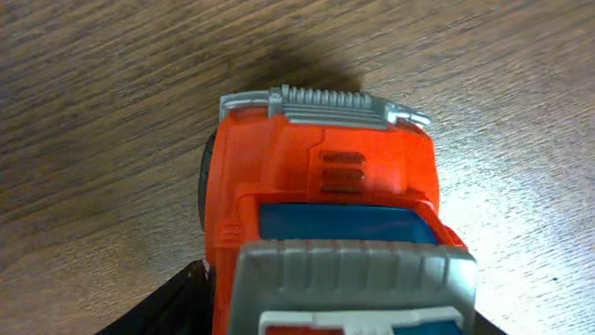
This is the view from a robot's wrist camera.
> Work out how far the spot at pixel [485, 80] is from the camera's viewpoint.
[A] 182 mm
[B] 102 mm
B
> Give the depth of the spot at pixel [559, 194] relative to the camera.
[A] 231 mm
[B] 119 mm
[C] 451 mm
[D] 879 mm
B
> Is the spot at pixel [291, 40] at less than 50 mm from the camera?
[A] Yes
[B] No
B
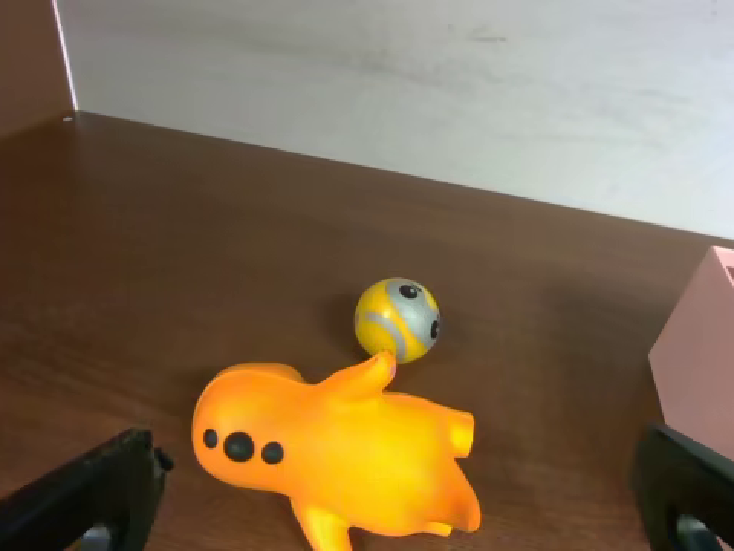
> Work out how far the spot at pixel [227, 449] is from the camera's viewpoint.
[A] 530 mm
[B] 342 mm
[C] 143 mm
[D] 221 mm
D
> Give the depth of the spot at pixel [577, 231] relative to the camera.
[A] 183 mm
[B] 315 mm
[C] 544 mm
[D] 106 mm
C
> Is the spot at pixel [667, 189] at less than 1000 mm from the camera?
[A] No
[B] Yes
B
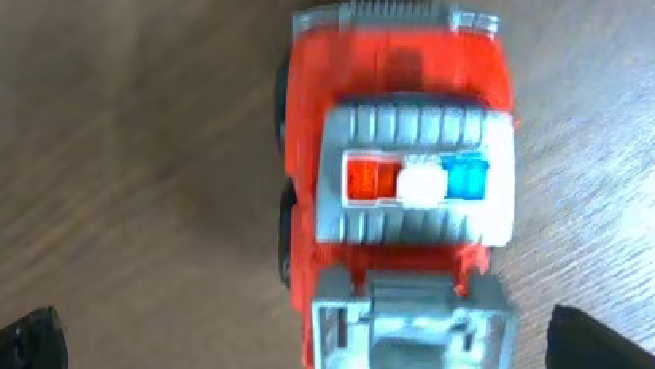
> Work out how far the spot at pixel [600, 252] is from the camera's viewpoint.
[A] 365 mm
[B] 48 mm
[C] 95 mm
[D] 186 mm
D
> Give the depth of the spot at pixel [46, 349] relative to the camera.
[A] 53 mm
[B] 35 mm
[C] 24 mm
[D] 80 mm
D
> Is the spot at pixel [592, 218] at less than 120 mm from the camera?
[A] Yes
[B] No
B
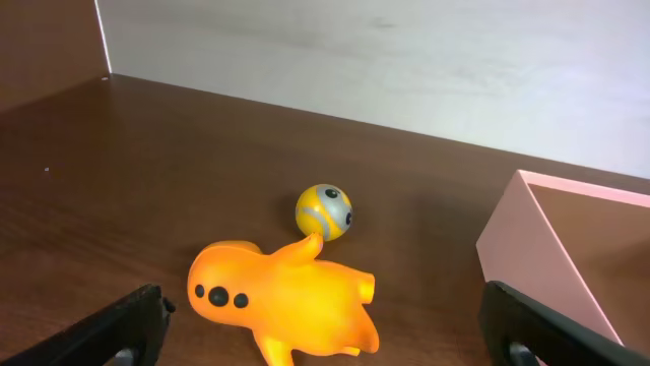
> Work out how far the spot at pixel [485, 53] is from the camera's viewpoint.
[A] 516 mm
[B] 996 mm
A
> Give the depth of the spot at pixel [545, 104] relative to the camera.
[A] 539 mm
[B] 867 mm
A
> Is the spot at pixel [607, 228] at less than 710 mm from the camera?
[A] Yes
[B] No
A
